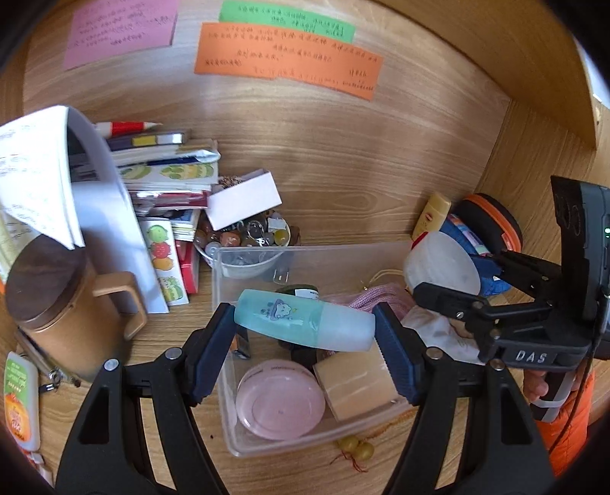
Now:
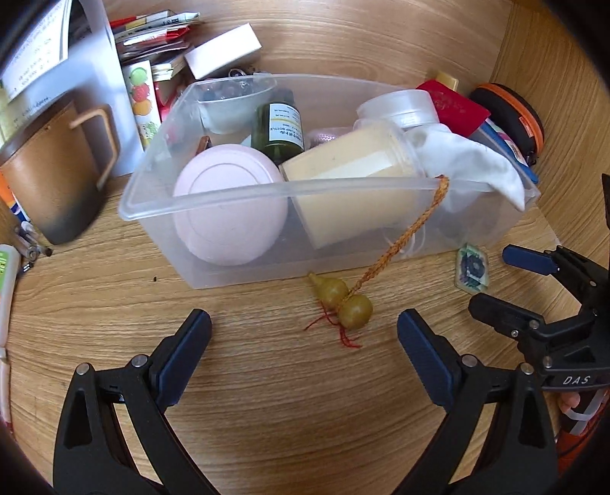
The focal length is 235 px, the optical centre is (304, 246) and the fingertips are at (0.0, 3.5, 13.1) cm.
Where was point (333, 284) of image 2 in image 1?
[350, 441]
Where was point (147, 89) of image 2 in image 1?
[168, 248]
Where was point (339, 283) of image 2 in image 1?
[353, 439]
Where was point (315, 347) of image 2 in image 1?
[337, 472]
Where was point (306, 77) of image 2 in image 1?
[324, 250]
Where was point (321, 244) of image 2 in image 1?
[342, 418]
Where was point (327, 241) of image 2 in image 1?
[346, 417]
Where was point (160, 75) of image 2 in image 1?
[181, 235]
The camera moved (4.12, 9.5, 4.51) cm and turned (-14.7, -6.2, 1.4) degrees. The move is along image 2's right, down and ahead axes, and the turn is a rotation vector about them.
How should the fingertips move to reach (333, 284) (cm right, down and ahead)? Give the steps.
Match in image 1: (350, 441)
Lens distortion: too large to triangulate
Depth: about 12.2 cm
Right of the camera = (x - centre x) * depth / focal length = (333 - 304) * 12.2 / 235 = 1.5 cm
Down from the camera = (y - centre y) * depth / focal length = (284 - 246) * 12.2 / 235 = 2.0 cm
From the fingertips = (right, down, depth) - fingertips = (1.5, 2.0, 12.2) - (0.0, 3.5, 13.1) = (1.5, -1.5, -0.9) cm
Between the fingers? maybe
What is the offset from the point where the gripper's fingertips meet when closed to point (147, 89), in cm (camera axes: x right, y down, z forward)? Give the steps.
Match in image 1: (168, 248)
Lens distortion: too large to triangulate
Depth: about 13.3 cm
Right of the camera: about -13.6 cm
Down from the camera: about -13.5 cm
From the fingertips = (right, down, depth) - fingertips = (-13.6, -13.5, 13.3) - (0.0, 3.5, 13.1) = (-13.6, -17.0, 0.2) cm
Between the fingers? no
